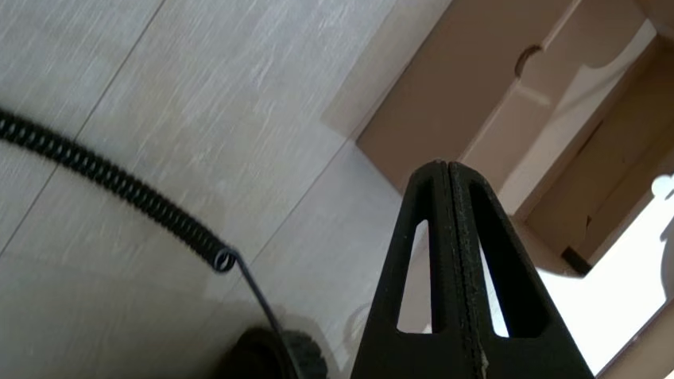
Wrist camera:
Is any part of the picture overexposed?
Yes, a patch at the lower right is blown out to bright white.

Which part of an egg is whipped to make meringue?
The egg white

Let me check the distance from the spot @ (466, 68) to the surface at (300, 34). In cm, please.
Looks like 12.6 cm.

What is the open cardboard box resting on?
The open cardboard box is on the pale floor.

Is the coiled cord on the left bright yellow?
No, the coiled cord is black.

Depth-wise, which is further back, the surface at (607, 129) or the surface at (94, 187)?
The farther one is the surface at (607, 129).

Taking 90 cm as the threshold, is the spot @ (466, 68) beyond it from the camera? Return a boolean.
false

